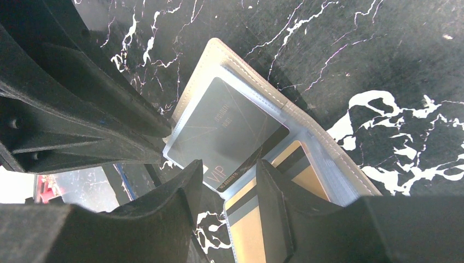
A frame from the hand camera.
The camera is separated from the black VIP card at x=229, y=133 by 15 centimeters.
